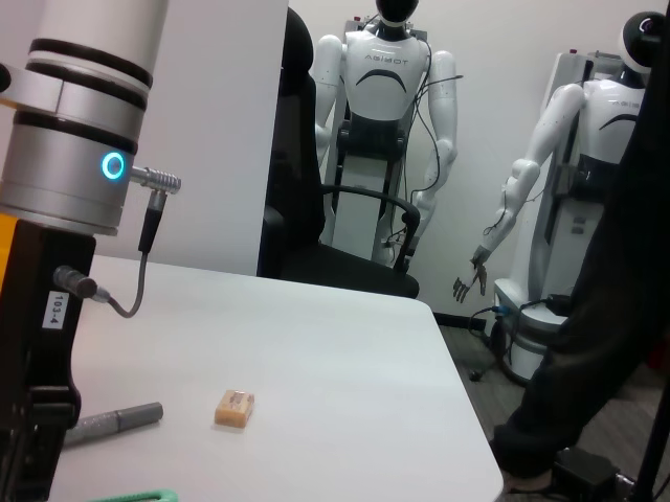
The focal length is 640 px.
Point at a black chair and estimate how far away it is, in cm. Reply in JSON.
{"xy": [313, 209], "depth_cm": 207.0}
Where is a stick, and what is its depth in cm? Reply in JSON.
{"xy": [113, 420], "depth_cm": 42.5}
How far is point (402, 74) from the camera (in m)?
2.269
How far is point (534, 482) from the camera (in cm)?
164.7
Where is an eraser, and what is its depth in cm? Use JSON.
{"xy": [233, 408], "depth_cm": 45.9}
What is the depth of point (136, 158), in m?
0.824
